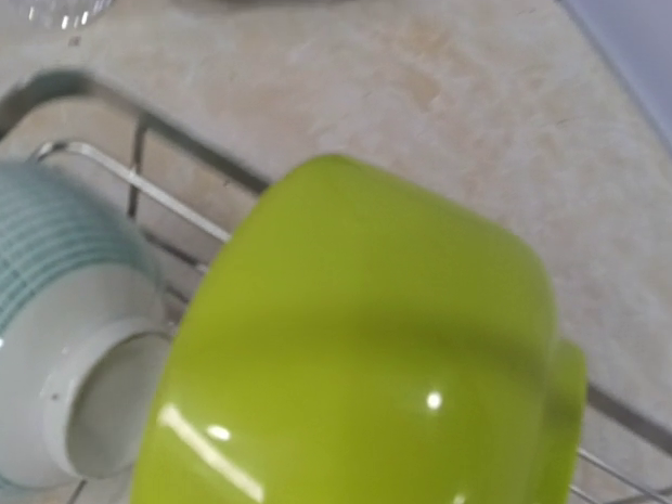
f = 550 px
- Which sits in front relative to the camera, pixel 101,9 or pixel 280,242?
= pixel 280,242
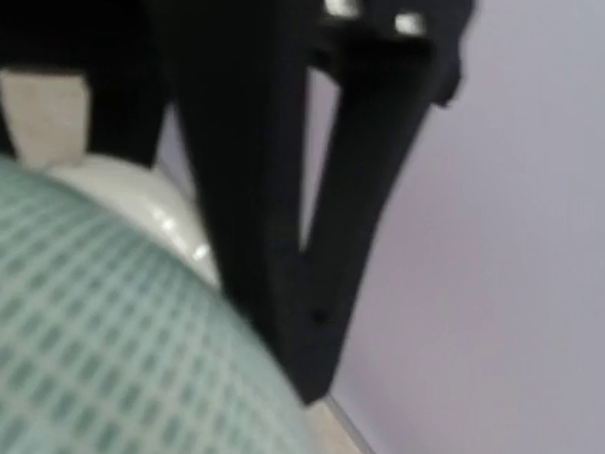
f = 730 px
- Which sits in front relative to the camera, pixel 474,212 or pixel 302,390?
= pixel 302,390
